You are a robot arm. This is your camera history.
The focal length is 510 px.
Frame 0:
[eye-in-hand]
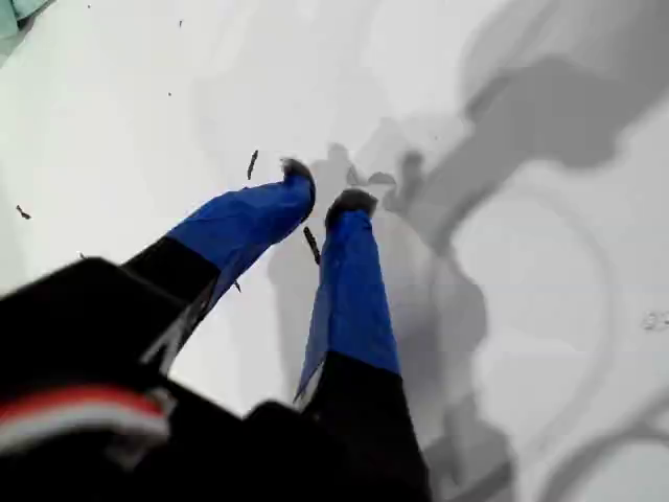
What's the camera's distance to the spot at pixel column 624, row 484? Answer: Roughly 14.8 cm from the viewpoint.
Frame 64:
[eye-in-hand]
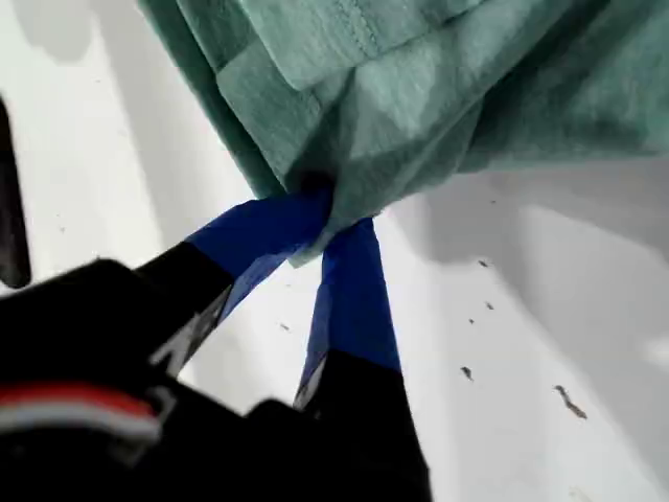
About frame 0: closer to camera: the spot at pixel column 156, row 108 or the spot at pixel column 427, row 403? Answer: Pretty sure it's the spot at pixel column 427, row 403.
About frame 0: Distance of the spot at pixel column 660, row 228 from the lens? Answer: It's roughly 13.3 cm from the lens.
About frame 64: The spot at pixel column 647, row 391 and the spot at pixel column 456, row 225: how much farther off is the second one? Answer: About 2.6 cm further away.
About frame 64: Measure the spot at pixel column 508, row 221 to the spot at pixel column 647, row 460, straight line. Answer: That's roughly 8.6 cm.
